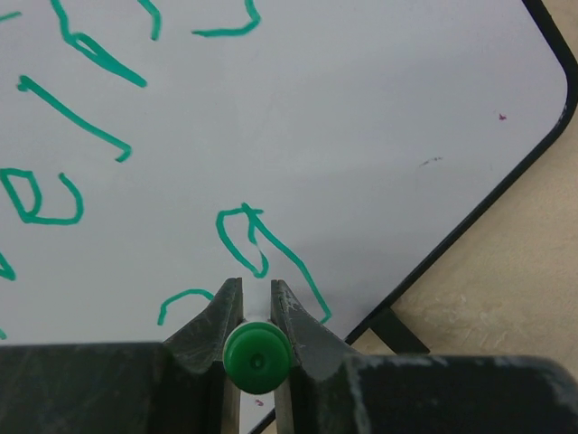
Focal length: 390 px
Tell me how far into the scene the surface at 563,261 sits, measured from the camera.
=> 7.5 inches
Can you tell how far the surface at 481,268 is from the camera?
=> 8.1 inches
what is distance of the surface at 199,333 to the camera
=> 3.5 inches
